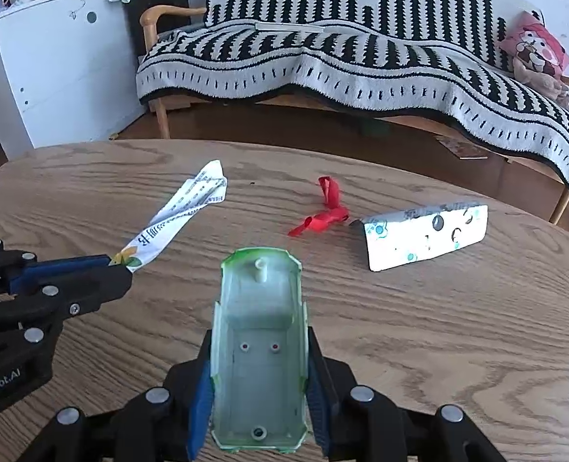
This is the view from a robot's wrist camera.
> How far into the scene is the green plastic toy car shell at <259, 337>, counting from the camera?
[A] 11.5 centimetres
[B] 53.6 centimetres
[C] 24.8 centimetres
A
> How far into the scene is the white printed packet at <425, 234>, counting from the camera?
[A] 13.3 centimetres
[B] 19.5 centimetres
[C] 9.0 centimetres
B
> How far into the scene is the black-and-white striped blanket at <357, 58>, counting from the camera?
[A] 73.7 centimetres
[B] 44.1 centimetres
A
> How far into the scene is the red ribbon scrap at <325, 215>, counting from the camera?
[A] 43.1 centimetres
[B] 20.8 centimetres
B
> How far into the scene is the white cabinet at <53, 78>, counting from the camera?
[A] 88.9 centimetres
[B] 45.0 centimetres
A
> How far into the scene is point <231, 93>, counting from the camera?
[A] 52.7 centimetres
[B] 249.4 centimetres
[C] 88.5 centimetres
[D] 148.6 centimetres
C
